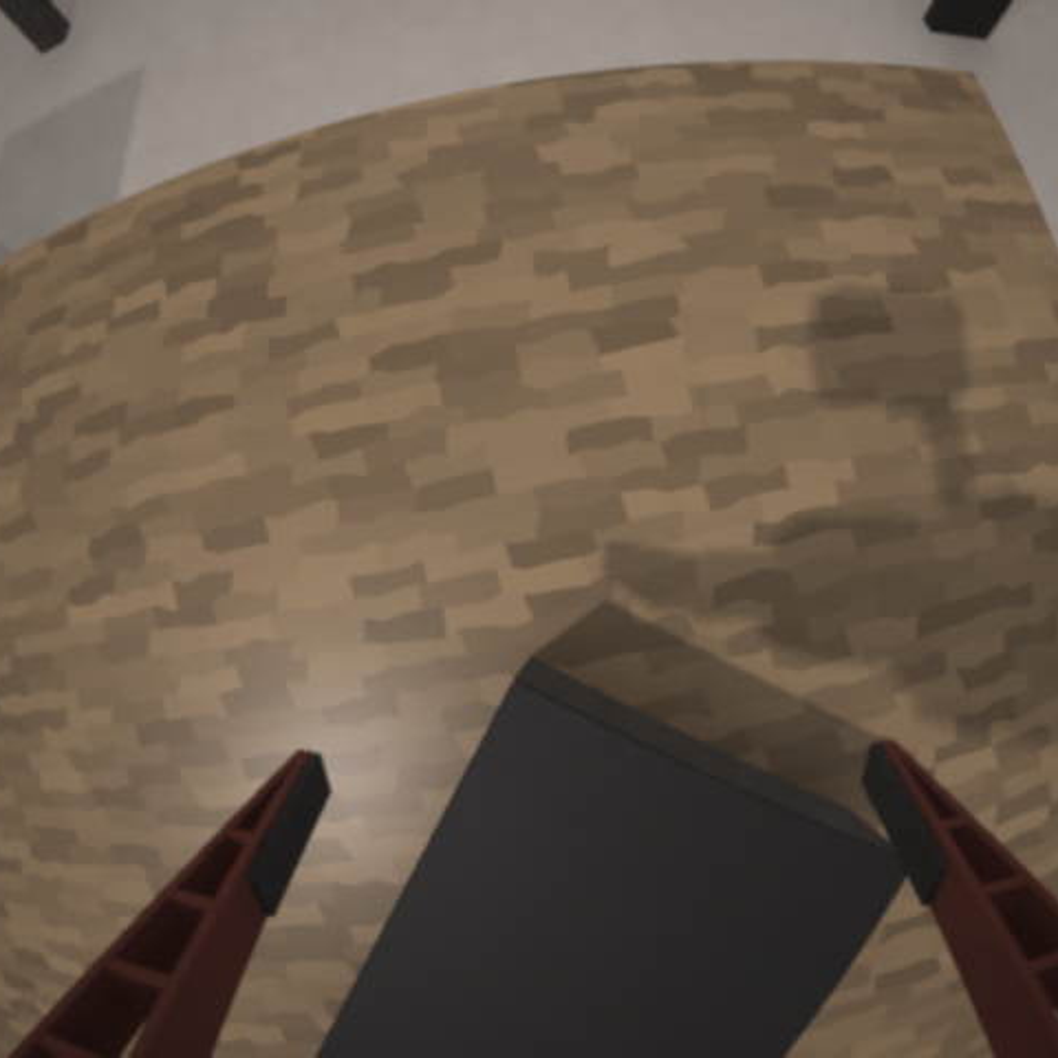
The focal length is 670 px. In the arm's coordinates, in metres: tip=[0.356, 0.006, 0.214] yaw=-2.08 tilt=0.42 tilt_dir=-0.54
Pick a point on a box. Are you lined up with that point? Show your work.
Box: at (616, 898)
Going straight down, the gripper lands at: (588, 677)
Error right in the picture ≈ 0.007 m
Error up in the picture ≈ -0.057 m
Picture right, in the arm's axes = (cos(yaw), sin(yaw)) = (cos(-2.08), sin(-2.08)) = (-0.487, -0.873)
Picture up, in the arm's axes = (-sin(yaw), cos(yaw)) = (0.873, -0.487)
Move = error right · picture right + error up · picture up = 0.007 · (-0.487, -0.873) + (-0.057) · (0.873, -0.487) = (-0.053, 0.022) m
Target = tip + move = (0.356, 0.006) + (-0.053, 0.022) = (0.303, 0.028) m
Distance to move = √((-0.053)² + 0.022²) = 0.057 m
Lined up (within 0.02 m)? 0.057 ≥ 0.02, so no
